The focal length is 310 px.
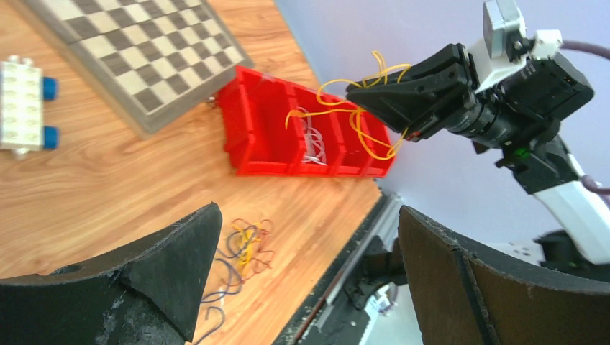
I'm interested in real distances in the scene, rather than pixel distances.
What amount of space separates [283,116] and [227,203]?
0.201 metres

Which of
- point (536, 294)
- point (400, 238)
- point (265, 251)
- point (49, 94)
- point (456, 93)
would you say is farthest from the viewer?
point (265, 251)

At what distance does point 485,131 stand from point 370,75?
1.769 feet

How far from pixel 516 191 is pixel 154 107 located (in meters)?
0.830

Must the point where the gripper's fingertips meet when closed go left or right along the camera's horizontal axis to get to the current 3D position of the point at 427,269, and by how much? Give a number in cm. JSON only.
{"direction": "right", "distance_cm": 4.4}

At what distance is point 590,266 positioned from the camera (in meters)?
0.453

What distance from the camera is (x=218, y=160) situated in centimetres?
52.3

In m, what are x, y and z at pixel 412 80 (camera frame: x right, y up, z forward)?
(0.110, 0.103, 0.335)

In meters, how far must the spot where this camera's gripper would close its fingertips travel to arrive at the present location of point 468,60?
0.271

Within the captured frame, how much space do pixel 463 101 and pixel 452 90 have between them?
0.016 m

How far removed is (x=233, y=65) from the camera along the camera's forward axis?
587 mm

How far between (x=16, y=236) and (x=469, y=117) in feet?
1.605

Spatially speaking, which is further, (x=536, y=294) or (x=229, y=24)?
(x=229, y=24)

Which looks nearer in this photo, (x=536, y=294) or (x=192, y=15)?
(x=536, y=294)

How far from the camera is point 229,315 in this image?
449mm

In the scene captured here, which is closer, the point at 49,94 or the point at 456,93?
the point at 456,93

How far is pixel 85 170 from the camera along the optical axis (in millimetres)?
377

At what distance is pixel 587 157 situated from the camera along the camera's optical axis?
66.6cm

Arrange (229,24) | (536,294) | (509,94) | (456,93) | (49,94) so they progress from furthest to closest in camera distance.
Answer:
(229,24), (49,94), (509,94), (456,93), (536,294)

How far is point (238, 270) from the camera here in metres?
0.483

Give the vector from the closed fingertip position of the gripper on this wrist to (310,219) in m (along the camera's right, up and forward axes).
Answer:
(0.001, -0.073, 0.487)

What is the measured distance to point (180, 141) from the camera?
48.5 cm

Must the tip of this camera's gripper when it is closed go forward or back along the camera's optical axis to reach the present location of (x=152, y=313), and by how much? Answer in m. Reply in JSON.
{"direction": "back", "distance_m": 0.063}

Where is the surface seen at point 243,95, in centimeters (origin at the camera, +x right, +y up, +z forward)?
(-10.9, 12.9, 50.6)

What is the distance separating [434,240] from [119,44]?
1.639 feet

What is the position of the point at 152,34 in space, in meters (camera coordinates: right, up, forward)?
(-0.246, 0.219, 0.481)

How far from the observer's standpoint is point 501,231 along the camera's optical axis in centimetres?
83.6
